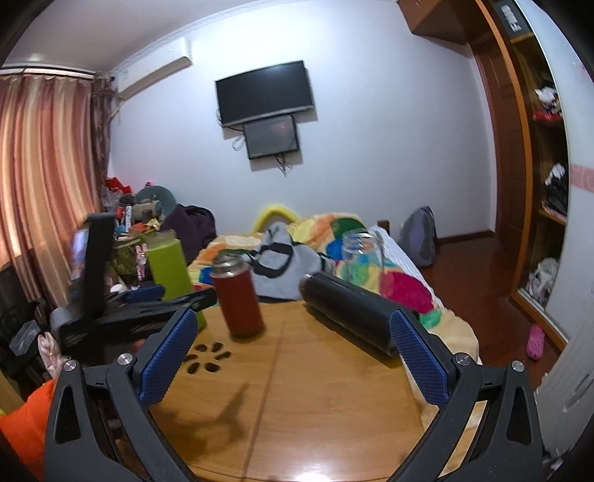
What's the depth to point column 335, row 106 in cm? 155 cm.
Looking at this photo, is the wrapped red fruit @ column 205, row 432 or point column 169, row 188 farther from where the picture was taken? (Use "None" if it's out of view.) None
